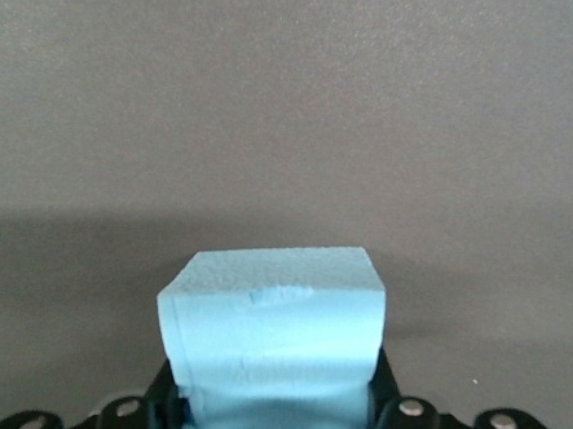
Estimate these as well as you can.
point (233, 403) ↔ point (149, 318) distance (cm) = 6.8
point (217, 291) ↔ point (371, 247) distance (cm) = 7.9
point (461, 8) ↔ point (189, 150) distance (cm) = 11.0
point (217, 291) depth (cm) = 12.8
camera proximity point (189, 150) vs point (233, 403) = point (233, 403)
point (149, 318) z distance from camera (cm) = 18.8
